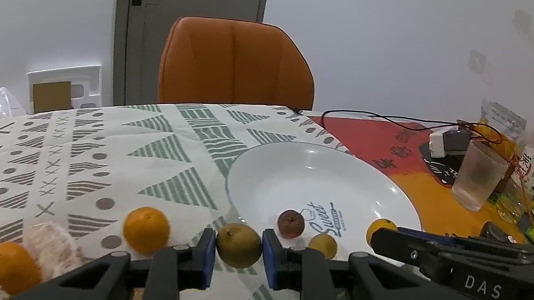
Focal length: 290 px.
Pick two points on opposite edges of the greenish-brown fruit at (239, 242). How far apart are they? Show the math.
Physical size ≈ 2.3 cm
Opposite edges: (239, 223), (239, 268)
Size in the image = 268 - 223 = 45 px
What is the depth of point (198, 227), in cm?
25.7
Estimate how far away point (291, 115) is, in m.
0.540
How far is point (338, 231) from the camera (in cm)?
27.6
